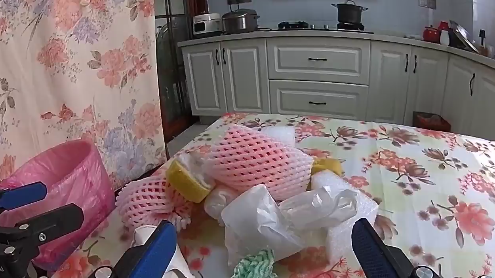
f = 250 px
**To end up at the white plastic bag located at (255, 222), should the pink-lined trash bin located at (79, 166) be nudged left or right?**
Right.

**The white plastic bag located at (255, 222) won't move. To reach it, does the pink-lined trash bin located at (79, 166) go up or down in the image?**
Down.

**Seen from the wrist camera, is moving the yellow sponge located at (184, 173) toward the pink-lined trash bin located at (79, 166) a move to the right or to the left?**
Left.

